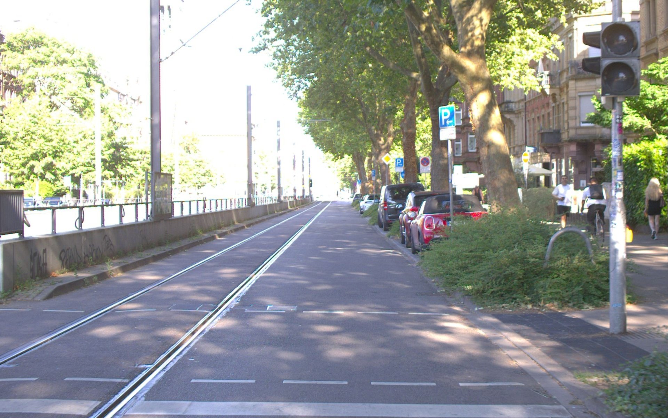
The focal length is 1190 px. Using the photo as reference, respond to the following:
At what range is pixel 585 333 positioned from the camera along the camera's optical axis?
11979mm

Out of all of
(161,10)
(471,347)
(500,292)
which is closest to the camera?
(471,347)

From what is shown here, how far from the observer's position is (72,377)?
8.77 metres

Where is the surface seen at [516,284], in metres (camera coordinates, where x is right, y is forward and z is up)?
(2.37, 15.27, -1.02)

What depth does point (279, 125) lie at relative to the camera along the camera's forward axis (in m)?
62.7

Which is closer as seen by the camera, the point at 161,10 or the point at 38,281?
the point at 38,281

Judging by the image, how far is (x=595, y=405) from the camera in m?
7.86

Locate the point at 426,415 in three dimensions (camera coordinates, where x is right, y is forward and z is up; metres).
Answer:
(0.59, 7.48, -1.31)

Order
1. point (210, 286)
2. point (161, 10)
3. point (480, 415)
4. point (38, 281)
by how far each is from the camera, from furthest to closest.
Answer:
point (161, 10), point (210, 286), point (38, 281), point (480, 415)

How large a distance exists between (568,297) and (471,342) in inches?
140

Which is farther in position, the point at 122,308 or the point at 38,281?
the point at 38,281

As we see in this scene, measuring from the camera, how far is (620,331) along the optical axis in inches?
473

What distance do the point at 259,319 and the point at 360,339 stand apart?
7.25 feet

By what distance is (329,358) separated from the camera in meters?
10.2

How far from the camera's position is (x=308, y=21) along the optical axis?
4550 cm

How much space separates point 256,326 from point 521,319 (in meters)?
3.09

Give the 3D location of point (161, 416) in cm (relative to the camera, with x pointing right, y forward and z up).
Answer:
(-103, 724, -127)

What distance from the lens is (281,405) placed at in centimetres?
763

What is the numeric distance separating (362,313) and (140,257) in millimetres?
10704

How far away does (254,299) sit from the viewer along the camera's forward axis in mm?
15937

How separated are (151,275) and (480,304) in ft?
25.1

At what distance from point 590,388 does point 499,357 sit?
197cm
